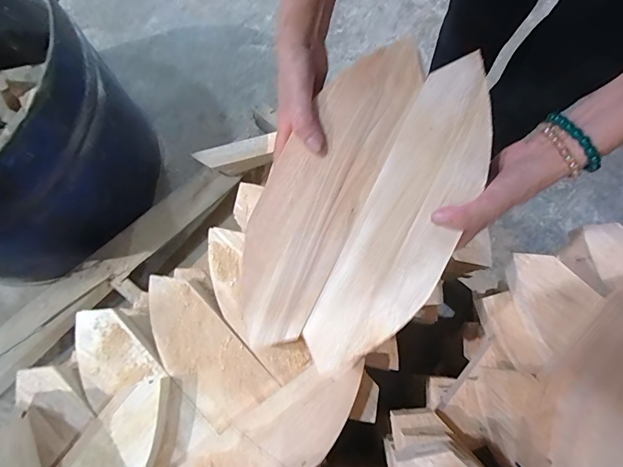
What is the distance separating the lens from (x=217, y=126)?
3.474 ft

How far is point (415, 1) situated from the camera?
3.687 ft

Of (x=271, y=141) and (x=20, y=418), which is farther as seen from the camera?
(x=271, y=141)

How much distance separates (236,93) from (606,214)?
972mm

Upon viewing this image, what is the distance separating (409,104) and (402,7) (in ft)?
2.962

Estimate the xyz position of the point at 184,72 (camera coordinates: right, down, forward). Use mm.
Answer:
(-326, -419, 1087)

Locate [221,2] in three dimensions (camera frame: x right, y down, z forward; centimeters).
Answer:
(-24.6, -63.9, 114.9)

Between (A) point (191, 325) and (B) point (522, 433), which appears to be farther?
(A) point (191, 325)

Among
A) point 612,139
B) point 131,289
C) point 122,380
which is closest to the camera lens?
point 612,139

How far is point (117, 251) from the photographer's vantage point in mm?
882

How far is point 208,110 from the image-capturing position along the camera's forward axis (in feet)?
3.534

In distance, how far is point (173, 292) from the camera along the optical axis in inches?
22.22

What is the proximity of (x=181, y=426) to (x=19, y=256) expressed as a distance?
0.503 meters

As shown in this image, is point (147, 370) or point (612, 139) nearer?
point (612, 139)

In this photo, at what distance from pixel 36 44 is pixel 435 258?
1.470m

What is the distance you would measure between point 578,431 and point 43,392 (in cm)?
60.3

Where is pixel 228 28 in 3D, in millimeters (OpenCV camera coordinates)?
(-222, -560, 1134)

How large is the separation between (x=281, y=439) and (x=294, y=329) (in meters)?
0.176

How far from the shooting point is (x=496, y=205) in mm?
350

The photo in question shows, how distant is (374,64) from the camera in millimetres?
394

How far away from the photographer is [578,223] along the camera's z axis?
0.940m

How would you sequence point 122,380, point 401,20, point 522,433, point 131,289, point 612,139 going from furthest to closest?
point 401,20 → point 131,289 → point 122,380 → point 522,433 → point 612,139

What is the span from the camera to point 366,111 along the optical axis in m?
0.396
